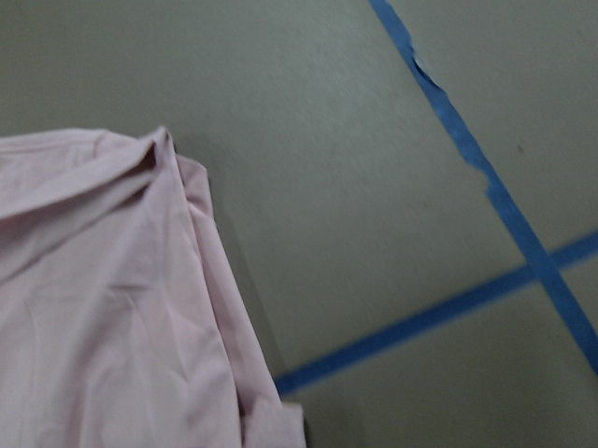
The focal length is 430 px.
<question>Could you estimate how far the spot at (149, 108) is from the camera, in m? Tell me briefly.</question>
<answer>The range from the camera to the spot at (149, 108) is 0.264 m.</answer>
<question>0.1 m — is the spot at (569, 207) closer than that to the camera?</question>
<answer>No</answer>
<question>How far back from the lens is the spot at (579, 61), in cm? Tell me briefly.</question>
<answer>From the viewpoint of this photo, the spot at (579, 61) is 22.3 cm away.</answer>
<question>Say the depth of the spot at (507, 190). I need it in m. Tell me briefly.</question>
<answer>The spot at (507, 190) has a depth from the camera of 0.215 m.</answer>
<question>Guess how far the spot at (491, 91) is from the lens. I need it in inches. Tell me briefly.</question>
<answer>From where the picture was taken, the spot at (491, 91) is about 9.0 in away.</answer>
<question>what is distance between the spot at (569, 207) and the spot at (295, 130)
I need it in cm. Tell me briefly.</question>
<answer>From the spot at (569, 207) to the spot at (295, 130) it is 14.4 cm.</answer>
